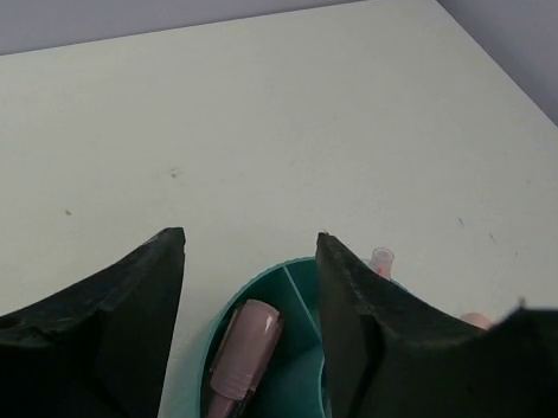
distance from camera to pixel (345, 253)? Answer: 5 in.
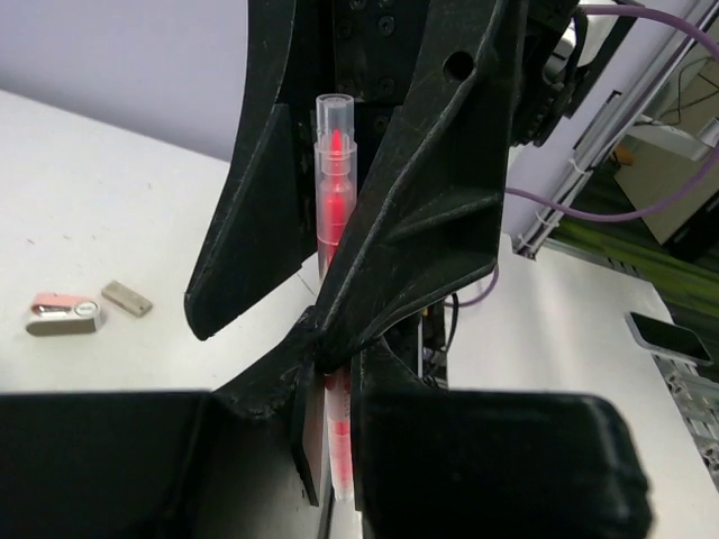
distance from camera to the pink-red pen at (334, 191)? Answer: 5 in.
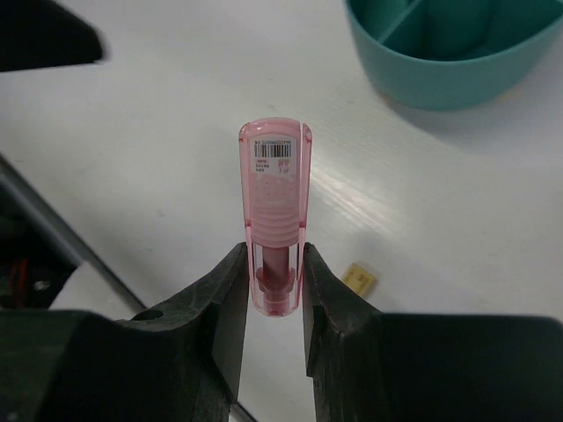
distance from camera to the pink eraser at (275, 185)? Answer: 5 in.
